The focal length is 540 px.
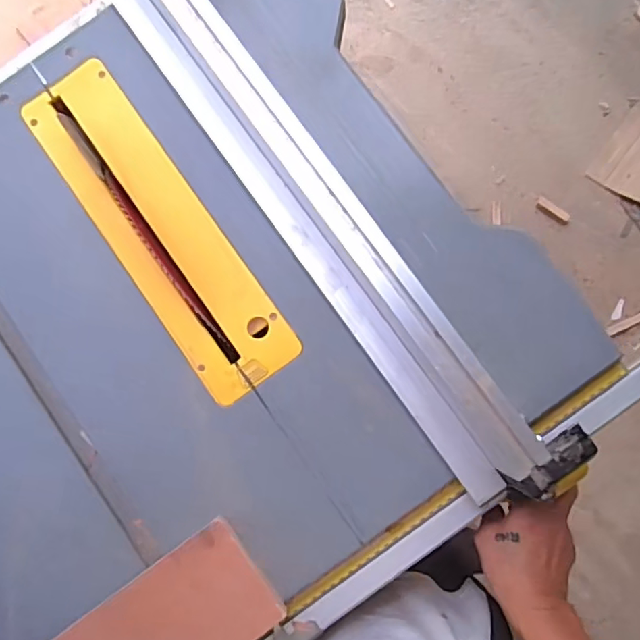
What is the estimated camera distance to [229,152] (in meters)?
0.498

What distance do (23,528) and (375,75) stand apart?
46.67 inches

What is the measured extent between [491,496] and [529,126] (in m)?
1.077

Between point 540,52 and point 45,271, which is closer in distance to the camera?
point 45,271

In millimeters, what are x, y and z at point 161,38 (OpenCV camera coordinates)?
(-146, -258, 510)

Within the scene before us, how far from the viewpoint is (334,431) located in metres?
0.481

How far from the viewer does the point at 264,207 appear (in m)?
0.494

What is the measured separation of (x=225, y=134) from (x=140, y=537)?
0.376 m

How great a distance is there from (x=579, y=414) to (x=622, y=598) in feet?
2.966

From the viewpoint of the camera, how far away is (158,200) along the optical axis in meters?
0.509

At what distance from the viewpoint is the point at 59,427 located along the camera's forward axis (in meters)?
0.510

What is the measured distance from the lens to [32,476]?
0.504 m

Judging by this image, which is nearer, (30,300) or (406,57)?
(30,300)

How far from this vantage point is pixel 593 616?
42.62 inches

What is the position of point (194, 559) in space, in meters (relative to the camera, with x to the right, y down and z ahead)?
(-0.108, 0.206, 0.456)

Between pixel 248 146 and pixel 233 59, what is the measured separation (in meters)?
0.073

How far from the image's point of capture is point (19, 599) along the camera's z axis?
48.9 cm

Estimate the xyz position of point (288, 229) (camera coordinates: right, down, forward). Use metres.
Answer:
(-0.028, -0.080, 0.492)

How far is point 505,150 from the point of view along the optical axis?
1287 millimetres

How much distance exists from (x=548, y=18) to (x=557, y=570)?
4.141 ft
